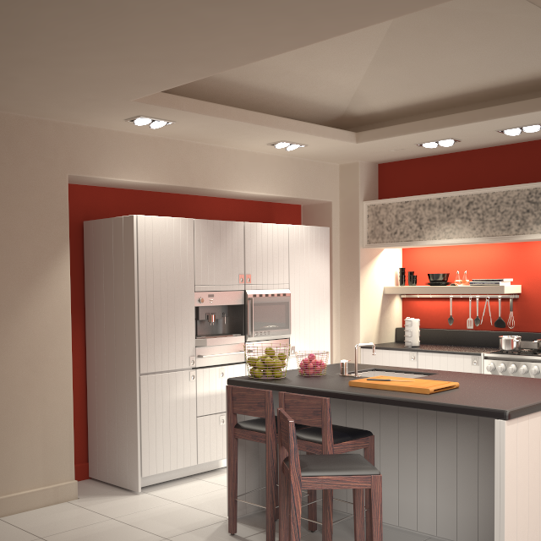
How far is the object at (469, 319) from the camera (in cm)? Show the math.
Edges: (469, 296), (469, 329)
Actual size ≈ 35.3 cm
Size in pixels = 329 - 296 = 33 px
Focal length ≈ 750 px
Distance from the camera = focal length · actual size / size in pixels = 750 · 35.3 / 33 = 802.3 cm
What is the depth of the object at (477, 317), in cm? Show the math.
Edges: (477, 297), (477, 326)
Actual size ≈ 30.5 cm
Size in pixels = 326 - 297 = 29 px
Distance from the camera = focal length · actual size / size in pixels = 750 · 30.5 / 29 = 788.8 cm
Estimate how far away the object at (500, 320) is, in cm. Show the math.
Edges: (498, 297), (503, 328)
Actual size ≈ 32.1 cm
Size in pixels = √((503 - 498)² + (328 - 297)²) = 31 px
Distance from the camera = focal length · actual size / size in pixels = 750 · 32.1 / 31 = 776.6 cm
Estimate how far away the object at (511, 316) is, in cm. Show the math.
Edges: (513, 297), (509, 329)
Actual size ≈ 32.3 cm
Size in pixels = √((513 - 509)² + (329 - 297)²) = 32 px
Distance from the camera = focal length · actual size / size in pixels = 750 · 32.3 / 32 = 757.0 cm
